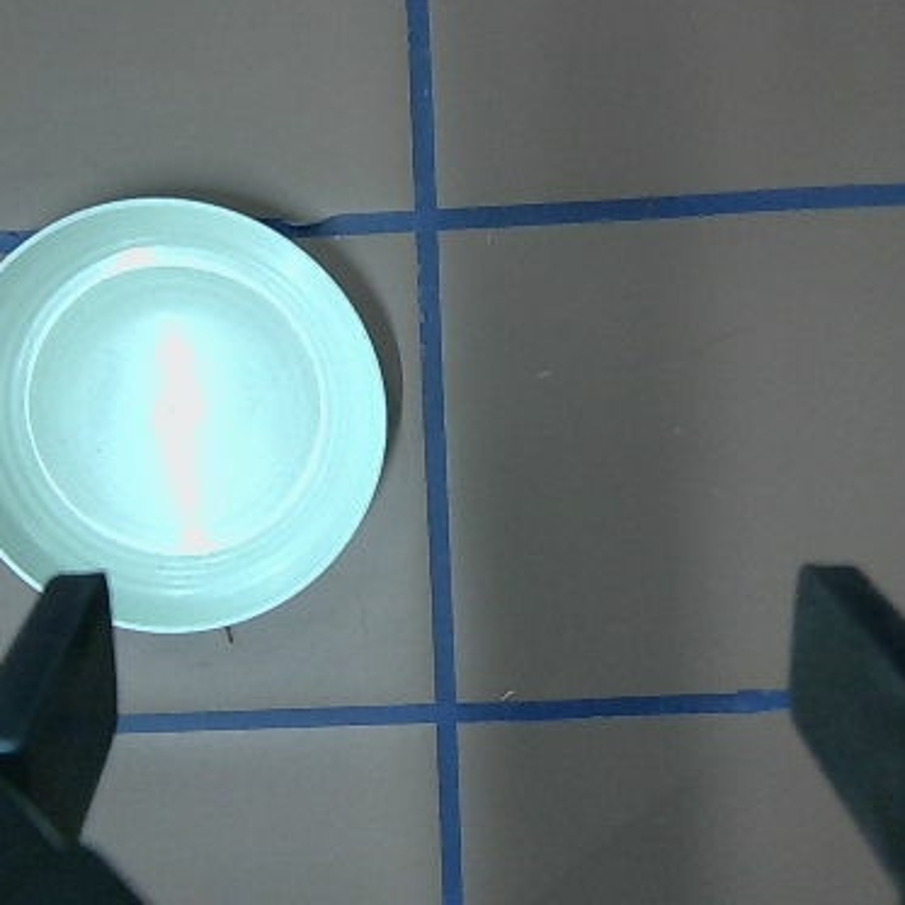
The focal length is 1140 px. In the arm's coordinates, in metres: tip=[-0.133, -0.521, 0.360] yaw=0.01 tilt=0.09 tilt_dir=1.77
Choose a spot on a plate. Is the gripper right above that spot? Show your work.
Plate: at (163, 406)
Spot straight below the gripper: (427, 313)
Error right in the image: about -0.120 m
Error up in the image: about -0.041 m
Image right, in the arm's axes = (cos(yaw), sin(yaw)) = (cos(0.01), sin(0.01)) = (1.000, 0.010)
Image up, in the arm's axes = (-sin(yaw), cos(yaw)) = (-0.010, 1.000)
Move = error right * image right + error up * image up = -0.120 * (1.000, 0.010) + (-0.041) * (-0.010, 1.000) = (-0.120, -0.042) m
New position = tip + move = (-0.133, -0.521) + (-0.120, -0.042) = (-0.253, -0.563) m
Distance to move = sqrt((-0.120)^2 + (-0.042)^2) = 0.127 m
Lined up (within 0.02 m)? 0.127 >= 0.02, so no
